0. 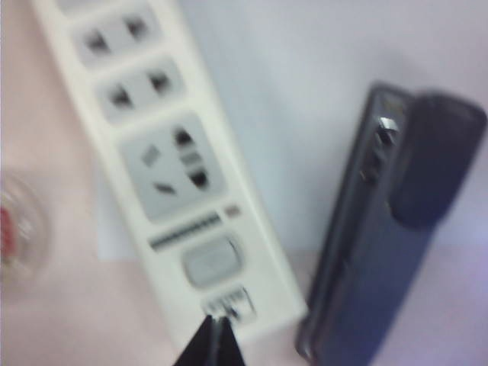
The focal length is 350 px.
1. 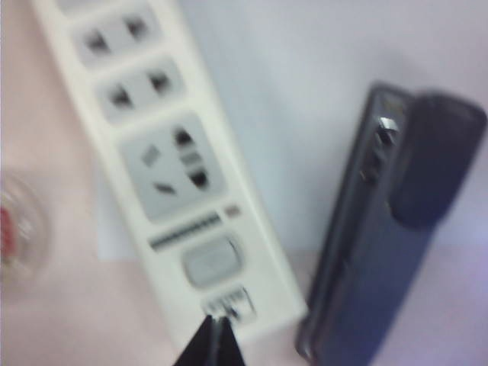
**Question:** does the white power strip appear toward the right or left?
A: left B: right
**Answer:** A

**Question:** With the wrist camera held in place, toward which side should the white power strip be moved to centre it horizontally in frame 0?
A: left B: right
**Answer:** B

